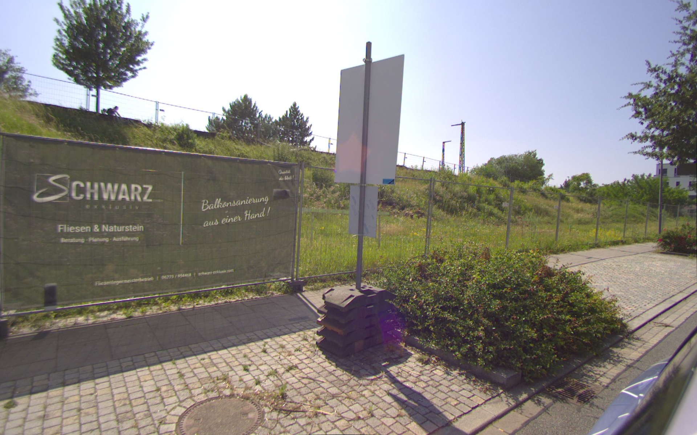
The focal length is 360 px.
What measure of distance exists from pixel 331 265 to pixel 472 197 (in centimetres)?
2451

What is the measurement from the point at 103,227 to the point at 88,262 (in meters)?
0.40

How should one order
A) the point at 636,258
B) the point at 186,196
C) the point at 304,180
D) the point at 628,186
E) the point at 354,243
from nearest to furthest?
1. the point at 186,196
2. the point at 304,180
3. the point at 354,243
4. the point at 636,258
5. the point at 628,186

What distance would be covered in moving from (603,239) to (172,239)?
1671 centimetres

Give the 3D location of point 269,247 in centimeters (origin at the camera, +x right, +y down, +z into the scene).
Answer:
(-112, 49, 541)

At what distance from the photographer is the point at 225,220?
16.2ft

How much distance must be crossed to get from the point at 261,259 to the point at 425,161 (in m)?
37.9

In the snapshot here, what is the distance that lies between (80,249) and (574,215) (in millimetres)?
43690

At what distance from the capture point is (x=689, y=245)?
13.2m

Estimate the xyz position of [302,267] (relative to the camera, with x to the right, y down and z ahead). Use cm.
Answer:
(-72, 91, 629)

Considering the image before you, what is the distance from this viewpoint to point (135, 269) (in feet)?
14.3

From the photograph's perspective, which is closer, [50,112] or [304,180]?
[304,180]

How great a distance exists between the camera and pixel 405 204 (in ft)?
73.0

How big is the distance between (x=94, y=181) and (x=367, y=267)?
472 centimetres

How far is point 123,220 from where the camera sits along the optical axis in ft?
13.7

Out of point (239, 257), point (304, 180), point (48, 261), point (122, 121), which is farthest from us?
point (122, 121)

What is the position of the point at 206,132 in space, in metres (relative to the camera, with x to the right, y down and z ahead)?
(-9.08, -5.14, 23.85)

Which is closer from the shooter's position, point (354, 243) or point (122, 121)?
point (354, 243)

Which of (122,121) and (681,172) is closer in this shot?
(681,172)

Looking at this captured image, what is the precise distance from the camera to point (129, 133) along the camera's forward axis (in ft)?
64.1

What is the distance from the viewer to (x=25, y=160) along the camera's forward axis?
3.70m

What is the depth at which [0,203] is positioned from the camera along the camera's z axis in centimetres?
352

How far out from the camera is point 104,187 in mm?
4065
